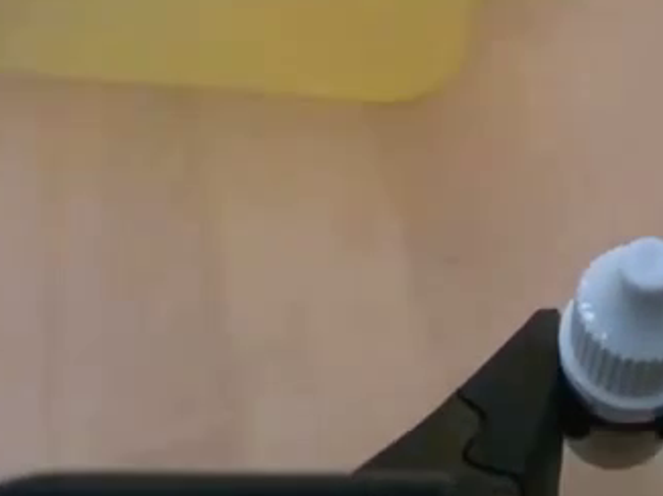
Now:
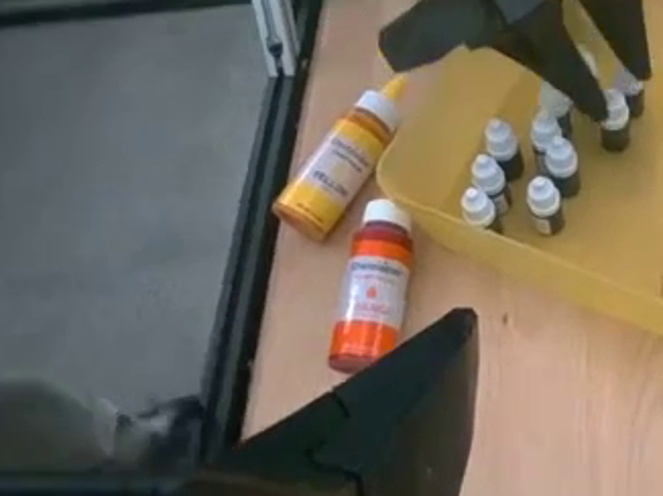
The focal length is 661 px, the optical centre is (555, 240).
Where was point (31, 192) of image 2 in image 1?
out of view
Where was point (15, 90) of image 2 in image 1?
out of view
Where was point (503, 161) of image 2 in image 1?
out of view
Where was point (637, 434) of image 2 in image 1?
[125, 268]
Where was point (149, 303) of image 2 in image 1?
out of view
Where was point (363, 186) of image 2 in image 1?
out of view
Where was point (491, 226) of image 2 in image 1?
out of view
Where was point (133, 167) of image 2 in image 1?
out of view
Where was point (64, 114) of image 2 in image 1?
out of view
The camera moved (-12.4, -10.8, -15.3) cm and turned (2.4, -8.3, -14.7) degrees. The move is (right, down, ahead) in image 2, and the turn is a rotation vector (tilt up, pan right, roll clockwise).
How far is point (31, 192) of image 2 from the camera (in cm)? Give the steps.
In image 1: out of view, so can't triangulate
Depth ≈ 154.7 cm
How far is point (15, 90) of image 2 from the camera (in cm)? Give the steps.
In image 1: out of view, so can't triangulate
Depth ≈ 170.8 cm
